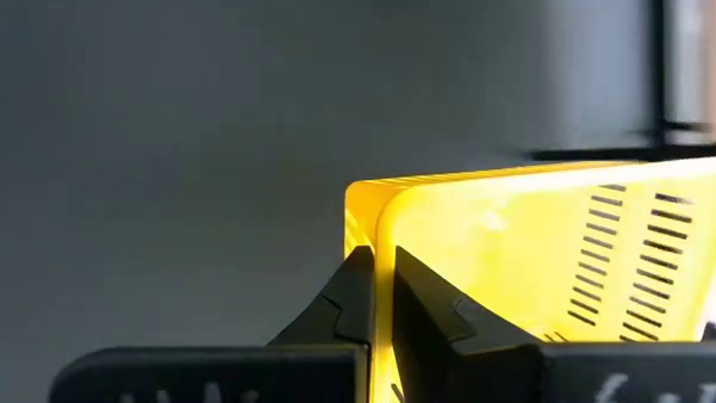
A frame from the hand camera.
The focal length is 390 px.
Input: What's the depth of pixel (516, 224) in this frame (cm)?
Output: Approx. 18.5 centimeters.
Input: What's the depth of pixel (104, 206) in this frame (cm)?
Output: Approx. 23.2 centimeters.
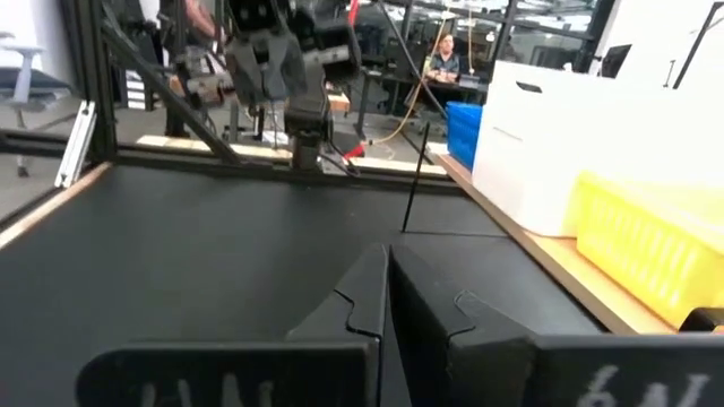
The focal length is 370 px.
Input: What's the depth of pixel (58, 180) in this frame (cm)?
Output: Approx. 58.1 centimeters.
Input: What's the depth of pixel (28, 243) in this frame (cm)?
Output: Approx. 43.5 centimeters.
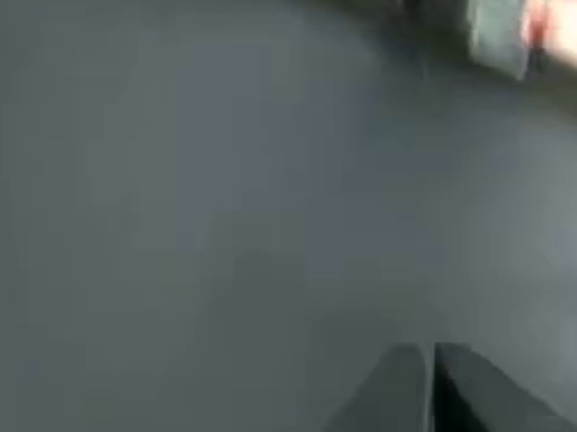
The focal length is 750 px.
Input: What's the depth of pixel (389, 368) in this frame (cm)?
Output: Approx. 9.4 centimeters.
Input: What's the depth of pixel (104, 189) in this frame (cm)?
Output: Approx. 37.6 centimeters.
